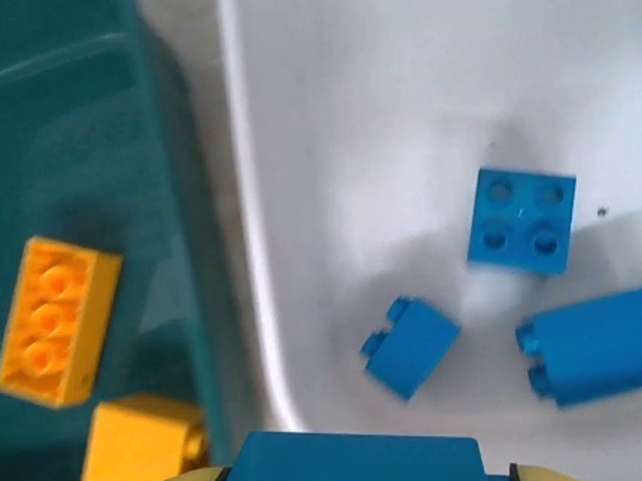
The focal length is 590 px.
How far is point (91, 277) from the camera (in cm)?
23.9
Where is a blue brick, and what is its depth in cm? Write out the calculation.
Pixel: (522, 207)
Edge pixels: (473, 215), (569, 227)
Size in pixels = sqrt((569 - 473)^2 + (227 - 215)^2) = 97 px
Real size ≈ 3.1 cm
Depth = focal length * real size / size in pixels = 590 * 3.1 / 97 = 18.9 cm
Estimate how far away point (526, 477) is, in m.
0.09
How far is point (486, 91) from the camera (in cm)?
23.4
